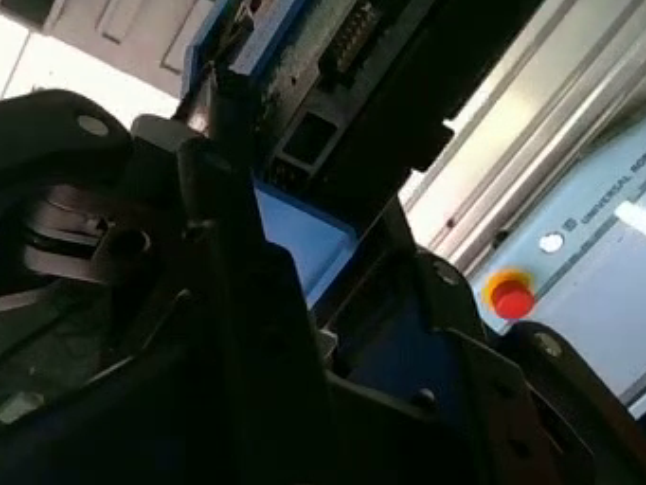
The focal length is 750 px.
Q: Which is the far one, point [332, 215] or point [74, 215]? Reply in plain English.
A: Looking at point [332, 215] and point [74, 215], the one further back is point [332, 215].
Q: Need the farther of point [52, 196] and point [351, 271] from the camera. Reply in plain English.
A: Comparing point [351, 271] and point [52, 196], the more distant object is point [351, 271].
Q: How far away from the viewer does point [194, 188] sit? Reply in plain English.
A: In this image, the depth of point [194, 188] is roughly 10.7 cm.
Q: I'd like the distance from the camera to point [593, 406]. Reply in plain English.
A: The image puts point [593, 406] at a depth of 11.9 cm.
